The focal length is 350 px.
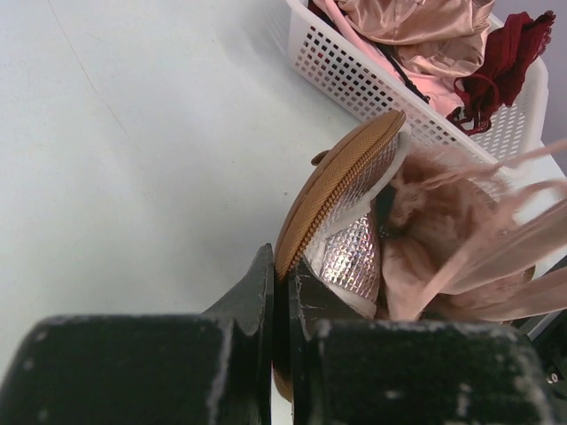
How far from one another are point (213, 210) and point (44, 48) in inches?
9.36

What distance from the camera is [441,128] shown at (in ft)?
1.243

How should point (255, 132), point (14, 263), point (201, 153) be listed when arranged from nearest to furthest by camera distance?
1. point (14, 263)
2. point (201, 153)
3. point (255, 132)

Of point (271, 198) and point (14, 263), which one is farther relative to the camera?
point (271, 198)

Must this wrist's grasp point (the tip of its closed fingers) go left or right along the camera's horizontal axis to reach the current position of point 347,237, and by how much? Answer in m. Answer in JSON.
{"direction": "right", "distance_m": 0.035}

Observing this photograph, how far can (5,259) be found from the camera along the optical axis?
0.276 meters

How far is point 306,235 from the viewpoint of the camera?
0.111 metres

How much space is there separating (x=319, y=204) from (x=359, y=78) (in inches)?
12.93

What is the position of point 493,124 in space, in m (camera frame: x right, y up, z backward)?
(0.297, 0.131, -0.493)

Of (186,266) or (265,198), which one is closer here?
(186,266)

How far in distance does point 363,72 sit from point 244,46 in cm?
16.6

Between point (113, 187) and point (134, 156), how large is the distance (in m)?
0.039

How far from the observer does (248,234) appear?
1.173ft

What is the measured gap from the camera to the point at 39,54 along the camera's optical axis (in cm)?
34.4

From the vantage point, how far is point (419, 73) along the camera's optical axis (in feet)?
1.377

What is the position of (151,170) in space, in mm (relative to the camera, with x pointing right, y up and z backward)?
(-135, 45, -344)

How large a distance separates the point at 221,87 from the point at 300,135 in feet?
0.360

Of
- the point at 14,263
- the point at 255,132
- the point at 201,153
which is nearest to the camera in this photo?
the point at 14,263

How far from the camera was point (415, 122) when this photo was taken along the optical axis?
0.401 metres

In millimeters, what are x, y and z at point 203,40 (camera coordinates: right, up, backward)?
(-103, 217, -425)

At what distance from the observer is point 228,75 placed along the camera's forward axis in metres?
0.420

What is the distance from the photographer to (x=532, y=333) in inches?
17.69

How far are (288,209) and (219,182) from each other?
0.263 feet

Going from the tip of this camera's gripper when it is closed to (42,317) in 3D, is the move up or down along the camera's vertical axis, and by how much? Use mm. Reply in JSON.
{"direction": "down", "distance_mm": 63}

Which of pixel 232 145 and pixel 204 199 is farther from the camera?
pixel 232 145

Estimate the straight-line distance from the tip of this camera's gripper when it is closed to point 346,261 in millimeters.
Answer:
50

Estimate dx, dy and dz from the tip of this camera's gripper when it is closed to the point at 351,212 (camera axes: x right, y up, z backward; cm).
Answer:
(3.6, 1.9, -3.3)
